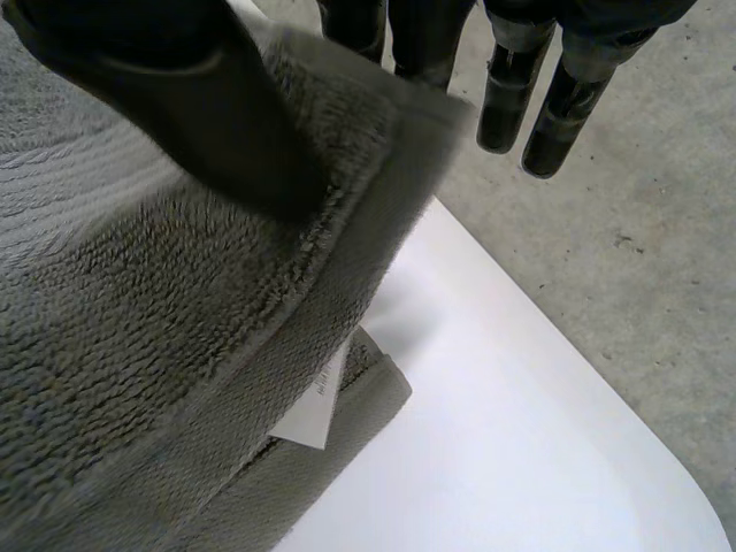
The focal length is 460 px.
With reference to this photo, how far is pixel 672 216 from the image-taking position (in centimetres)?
41.7

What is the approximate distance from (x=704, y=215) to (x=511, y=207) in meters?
0.170

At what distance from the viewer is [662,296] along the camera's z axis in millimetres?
431

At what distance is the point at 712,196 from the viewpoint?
401 mm

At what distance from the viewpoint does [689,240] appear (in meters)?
0.414

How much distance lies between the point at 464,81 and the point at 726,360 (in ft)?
1.219

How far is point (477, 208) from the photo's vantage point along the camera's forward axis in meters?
0.495

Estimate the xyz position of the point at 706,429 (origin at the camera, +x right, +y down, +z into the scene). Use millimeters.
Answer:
(331, 152, 433)

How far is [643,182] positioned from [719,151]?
6.1 centimetres

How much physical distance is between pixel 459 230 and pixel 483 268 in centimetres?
5.6

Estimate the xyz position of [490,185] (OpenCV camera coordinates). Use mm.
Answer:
(135, -93, 485)

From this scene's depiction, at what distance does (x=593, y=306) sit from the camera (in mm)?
460

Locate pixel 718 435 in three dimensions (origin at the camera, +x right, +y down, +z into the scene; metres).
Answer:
(0.340, 0.156, 0.430)

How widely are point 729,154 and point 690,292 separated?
12.6cm

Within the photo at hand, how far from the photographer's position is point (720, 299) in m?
0.411

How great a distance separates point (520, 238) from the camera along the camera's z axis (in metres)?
0.481

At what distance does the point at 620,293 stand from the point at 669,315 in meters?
0.047

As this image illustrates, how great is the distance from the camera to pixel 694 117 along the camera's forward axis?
15.63 inches
